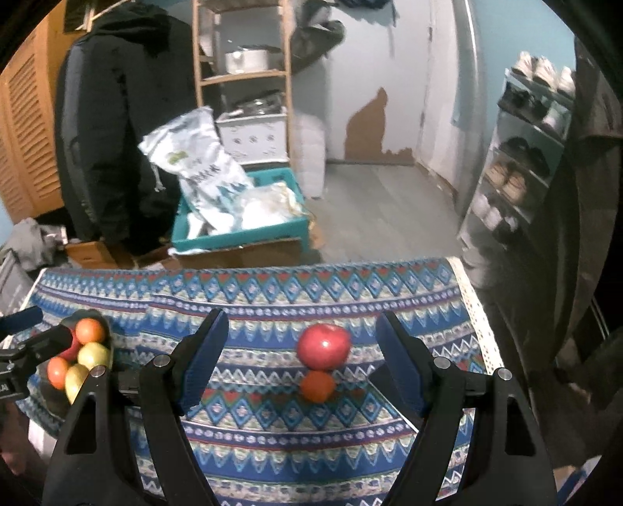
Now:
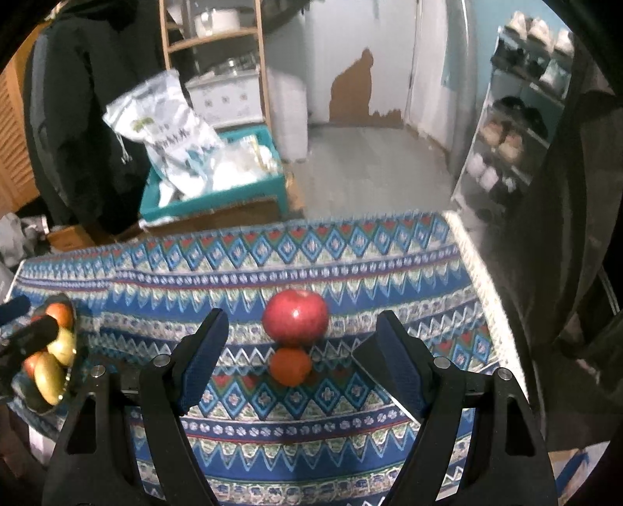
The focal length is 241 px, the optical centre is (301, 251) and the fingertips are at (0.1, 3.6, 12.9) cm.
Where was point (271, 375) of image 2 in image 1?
[301, 393]
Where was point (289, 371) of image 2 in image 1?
[315, 390]
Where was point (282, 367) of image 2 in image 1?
[310, 387]
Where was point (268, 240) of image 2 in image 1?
[298, 280]
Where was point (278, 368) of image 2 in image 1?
[307, 388]
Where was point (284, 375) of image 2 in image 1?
[312, 394]
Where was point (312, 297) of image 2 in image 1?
[339, 331]
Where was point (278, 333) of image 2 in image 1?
[312, 360]
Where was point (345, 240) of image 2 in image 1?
[364, 283]
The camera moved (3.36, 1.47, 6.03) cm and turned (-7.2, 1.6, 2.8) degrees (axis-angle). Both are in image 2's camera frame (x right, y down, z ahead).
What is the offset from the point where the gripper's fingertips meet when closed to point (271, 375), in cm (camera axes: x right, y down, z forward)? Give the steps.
Match in image 1: (301, 393)
Lens distortion: too large to triangulate
Estimated depth ≈ 25.8 cm
Right of the camera ≈ -3.5 cm
Down from the camera ≈ 14.6 cm
Offset = (right, down, depth) - fingertips = (-3.5, 14.6, 25.8) - (0.1, 3.6, 12.9) = (-3.6, 11.0, 12.9) cm
If I closed now, would that point be between the fingertips? no
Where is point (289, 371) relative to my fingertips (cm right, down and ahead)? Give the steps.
Match in image 1: (315, 390)
Lens distortion: too large to triangulate
Estimated depth ≈ 22.7 cm
Right of the camera ≈ -1.3 cm
Down from the camera ≈ 12.3 cm
Offset = (right, down, depth) - fingertips = (-1.3, 12.3, 22.7) - (0.1, 3.6, 12.9) = (-1.4, 8.7, 9.8) cm
If I closed now, would that point be between the fingertips? no
